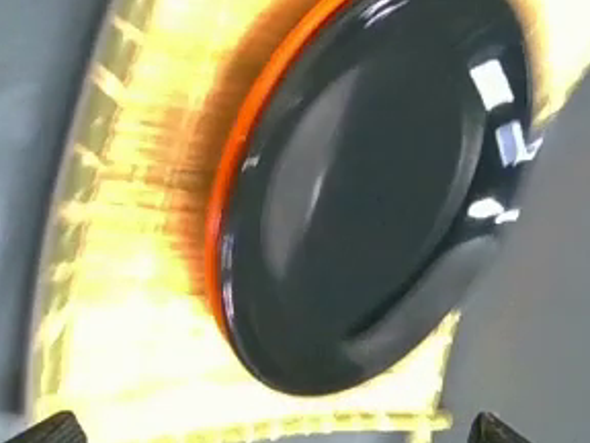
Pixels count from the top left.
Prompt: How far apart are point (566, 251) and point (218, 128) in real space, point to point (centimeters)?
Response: 18.8 cm.

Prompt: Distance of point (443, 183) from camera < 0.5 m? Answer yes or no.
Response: Yes.

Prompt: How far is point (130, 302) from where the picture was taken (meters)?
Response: 0.253 m.

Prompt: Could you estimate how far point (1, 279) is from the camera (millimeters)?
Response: 230 mm.

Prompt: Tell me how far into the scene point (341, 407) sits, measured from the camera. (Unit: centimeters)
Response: 34.8 cm.

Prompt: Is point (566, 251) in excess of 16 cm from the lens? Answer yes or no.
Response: Yes.

